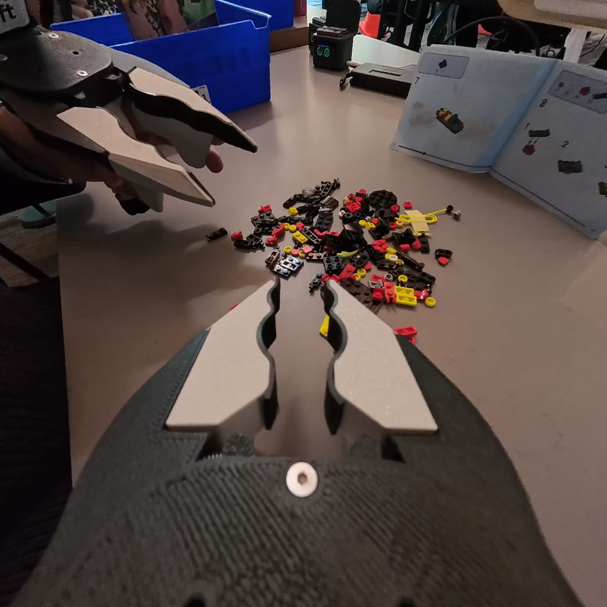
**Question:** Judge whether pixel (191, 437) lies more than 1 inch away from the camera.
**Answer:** Yes

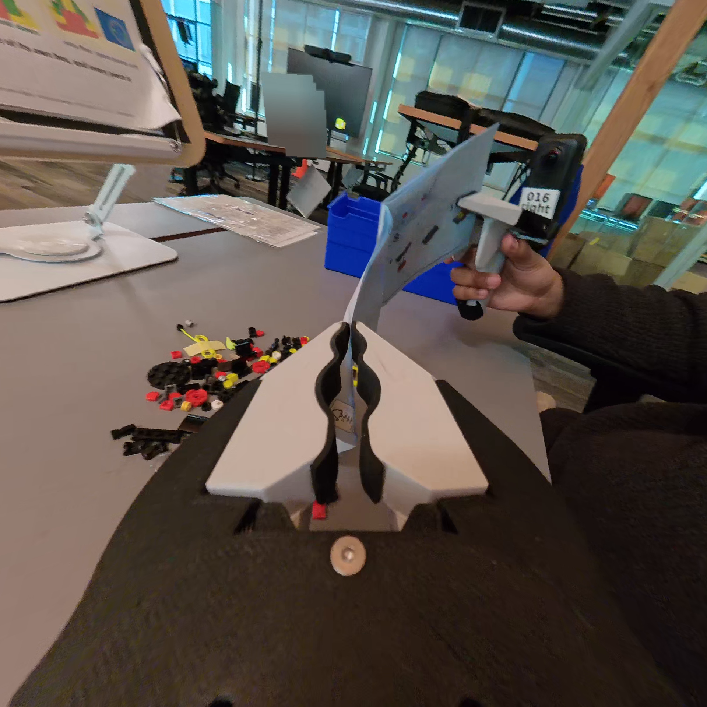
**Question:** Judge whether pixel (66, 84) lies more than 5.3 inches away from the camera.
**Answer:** Yes

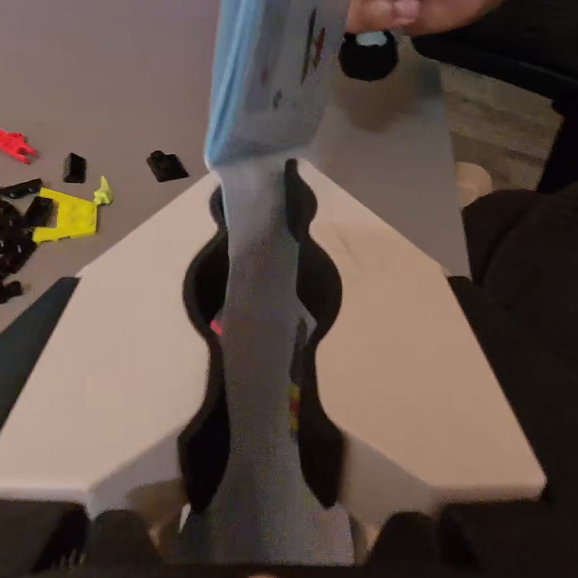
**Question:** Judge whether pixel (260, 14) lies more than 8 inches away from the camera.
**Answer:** No

